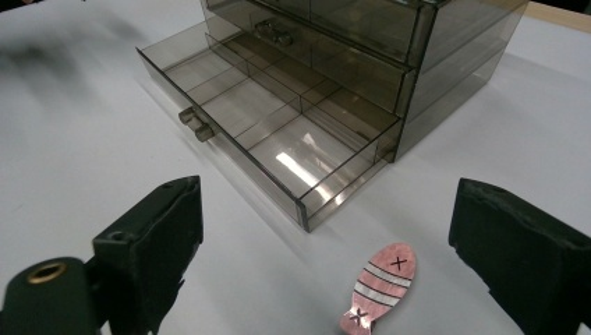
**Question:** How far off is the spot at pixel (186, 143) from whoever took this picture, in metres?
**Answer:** ~0.235m

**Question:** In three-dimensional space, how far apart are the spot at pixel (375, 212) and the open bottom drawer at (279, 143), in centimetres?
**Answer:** ~8.6cm

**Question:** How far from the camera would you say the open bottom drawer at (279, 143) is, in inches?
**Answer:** ~8.9in

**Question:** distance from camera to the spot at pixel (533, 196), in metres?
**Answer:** ~0.184m

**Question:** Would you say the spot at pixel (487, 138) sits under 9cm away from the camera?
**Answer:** No

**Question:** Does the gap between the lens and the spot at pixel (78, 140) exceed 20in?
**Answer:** No

